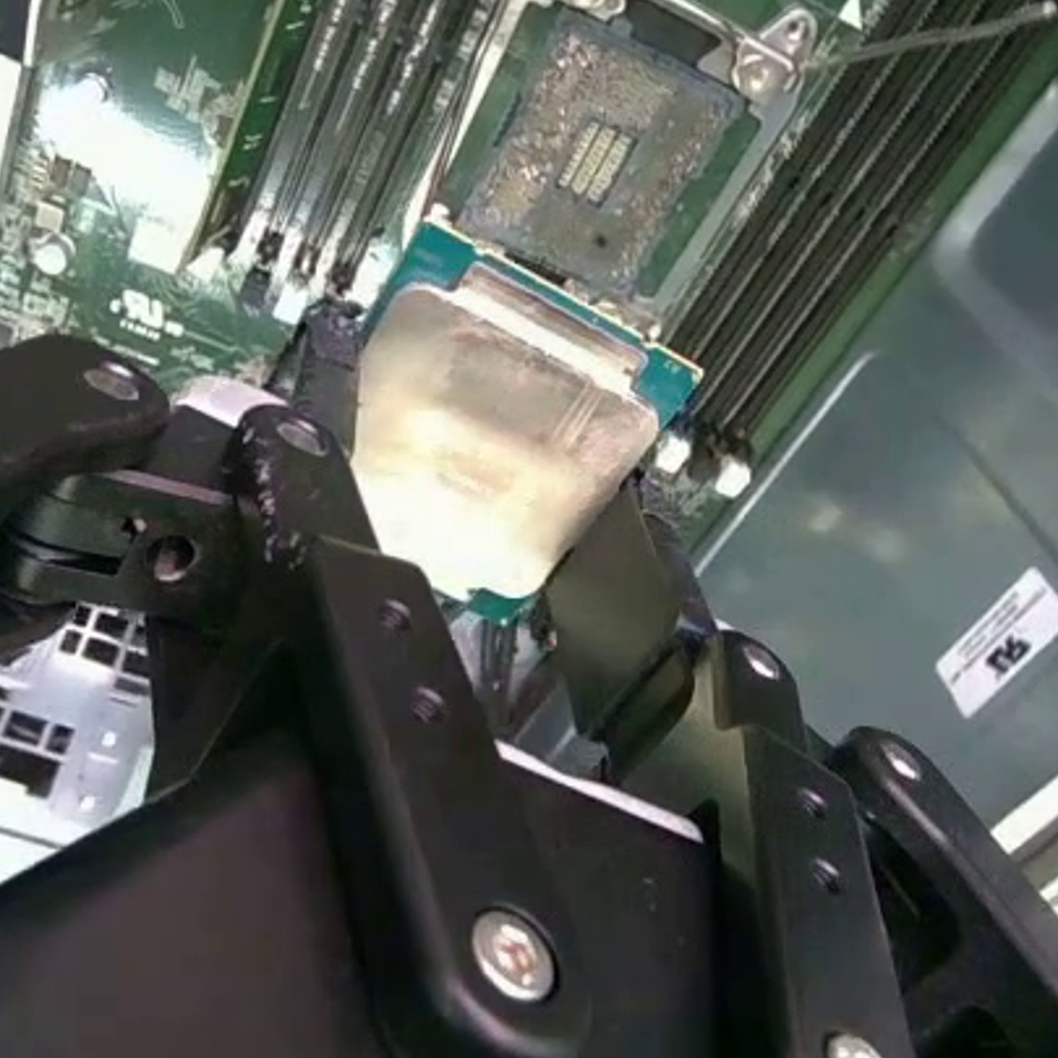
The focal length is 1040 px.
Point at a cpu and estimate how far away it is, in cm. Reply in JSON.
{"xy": [495, 437], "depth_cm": 14.5}
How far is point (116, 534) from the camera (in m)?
0.101
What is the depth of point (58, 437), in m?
0.092
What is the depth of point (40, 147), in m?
0.262
